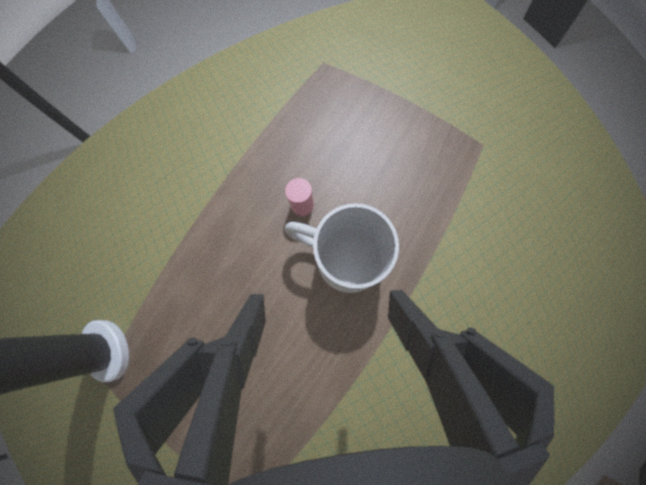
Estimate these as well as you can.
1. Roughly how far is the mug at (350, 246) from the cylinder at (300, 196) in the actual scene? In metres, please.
0.085 metres
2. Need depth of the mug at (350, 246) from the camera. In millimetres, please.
347 millimetres
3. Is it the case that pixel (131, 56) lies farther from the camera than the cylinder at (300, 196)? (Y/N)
Y
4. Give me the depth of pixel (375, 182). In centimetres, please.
36.8 centimetres
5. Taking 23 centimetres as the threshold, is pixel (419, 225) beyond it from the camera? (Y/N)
Y
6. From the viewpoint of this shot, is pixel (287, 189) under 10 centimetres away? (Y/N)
N
